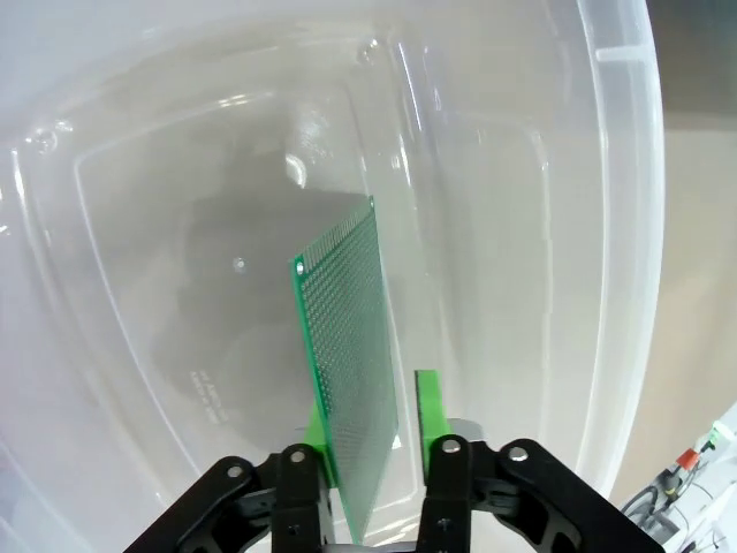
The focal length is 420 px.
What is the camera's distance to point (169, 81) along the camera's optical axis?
132 millimetres

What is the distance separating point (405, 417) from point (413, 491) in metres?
0.067

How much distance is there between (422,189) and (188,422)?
15.4 centimetres

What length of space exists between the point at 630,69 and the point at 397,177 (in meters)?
0.108

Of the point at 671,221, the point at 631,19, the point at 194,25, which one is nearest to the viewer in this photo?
the point at 631,19

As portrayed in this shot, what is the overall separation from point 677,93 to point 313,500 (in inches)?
12.27

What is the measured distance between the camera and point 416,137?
0.169m

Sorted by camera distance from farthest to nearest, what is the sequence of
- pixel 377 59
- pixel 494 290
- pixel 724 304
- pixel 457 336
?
pixel 724 304 > pixel 457 336 > pixel 494 290 > pixel 377 59

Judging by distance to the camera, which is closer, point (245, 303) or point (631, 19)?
point (631, 19)

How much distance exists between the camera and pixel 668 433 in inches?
13.98

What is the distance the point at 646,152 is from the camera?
0.270 ft

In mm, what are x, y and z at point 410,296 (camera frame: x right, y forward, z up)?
(20, 193, -7)

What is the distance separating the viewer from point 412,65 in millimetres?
157

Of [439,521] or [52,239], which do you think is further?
[52,239]

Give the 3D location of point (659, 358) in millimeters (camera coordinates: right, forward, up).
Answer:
(246, 290, -65)

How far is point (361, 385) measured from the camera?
14.0cm

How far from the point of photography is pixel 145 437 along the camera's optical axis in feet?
0.578

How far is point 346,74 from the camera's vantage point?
151 mm

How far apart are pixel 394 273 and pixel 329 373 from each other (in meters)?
0.082

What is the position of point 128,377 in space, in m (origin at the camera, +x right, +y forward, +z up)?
(-0.109, 0.164, -0.043)

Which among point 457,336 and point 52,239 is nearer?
point 52,239

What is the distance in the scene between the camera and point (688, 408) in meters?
0.353

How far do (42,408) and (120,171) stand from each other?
0.408 ft
